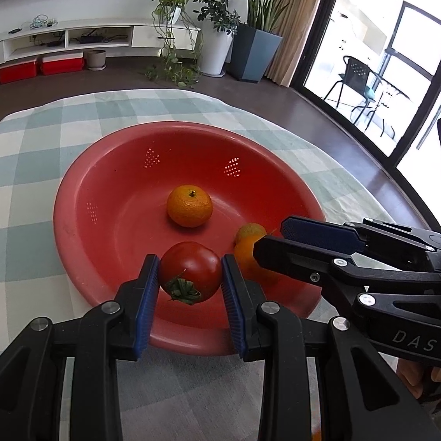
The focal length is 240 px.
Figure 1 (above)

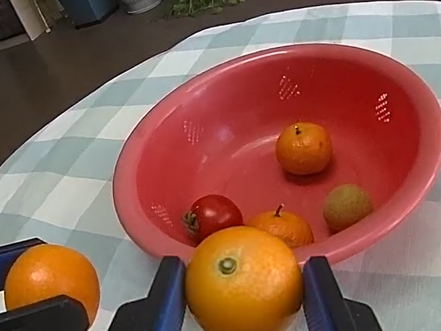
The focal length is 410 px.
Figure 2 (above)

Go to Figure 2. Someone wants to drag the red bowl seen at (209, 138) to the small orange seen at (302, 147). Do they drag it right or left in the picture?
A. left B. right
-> B
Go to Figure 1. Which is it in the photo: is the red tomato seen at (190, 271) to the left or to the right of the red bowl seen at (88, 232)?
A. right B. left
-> A
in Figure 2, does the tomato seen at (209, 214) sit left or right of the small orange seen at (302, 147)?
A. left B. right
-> A
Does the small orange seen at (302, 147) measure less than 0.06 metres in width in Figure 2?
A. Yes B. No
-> A
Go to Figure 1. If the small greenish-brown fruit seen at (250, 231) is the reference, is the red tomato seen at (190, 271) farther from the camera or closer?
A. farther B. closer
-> B
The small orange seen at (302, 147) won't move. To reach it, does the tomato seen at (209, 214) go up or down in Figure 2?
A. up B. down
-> A
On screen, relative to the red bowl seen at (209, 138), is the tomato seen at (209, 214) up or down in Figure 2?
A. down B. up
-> A
